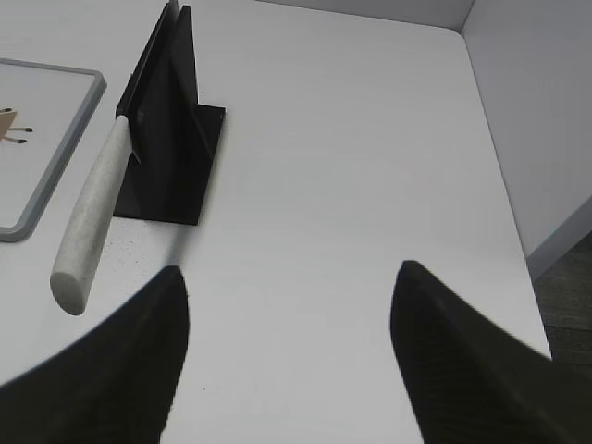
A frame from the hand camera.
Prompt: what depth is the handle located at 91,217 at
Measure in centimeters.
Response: 26.6 cm.

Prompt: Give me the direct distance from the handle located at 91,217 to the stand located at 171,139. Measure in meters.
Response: 0.149 m.

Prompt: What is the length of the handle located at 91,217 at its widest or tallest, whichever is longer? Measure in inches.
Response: 5.2 in.

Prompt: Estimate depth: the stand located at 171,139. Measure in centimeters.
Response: 40.0 cm.

